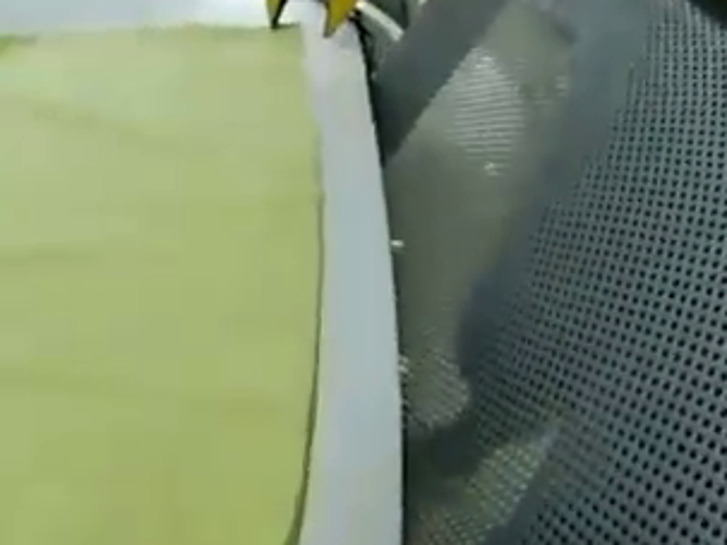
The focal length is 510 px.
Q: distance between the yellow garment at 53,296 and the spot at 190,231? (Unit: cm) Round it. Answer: Approximately 6 cm
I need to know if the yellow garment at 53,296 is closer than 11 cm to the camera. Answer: No
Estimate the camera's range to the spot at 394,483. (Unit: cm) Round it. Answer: Approximately 14 cm
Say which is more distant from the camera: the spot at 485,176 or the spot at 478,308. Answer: The spot at 485,176
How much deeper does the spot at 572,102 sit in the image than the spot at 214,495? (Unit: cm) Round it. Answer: Approximately 5 cm
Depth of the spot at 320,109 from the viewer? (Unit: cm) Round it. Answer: Approximately 27 cm
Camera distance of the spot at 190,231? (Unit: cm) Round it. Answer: Approximately 19 cm
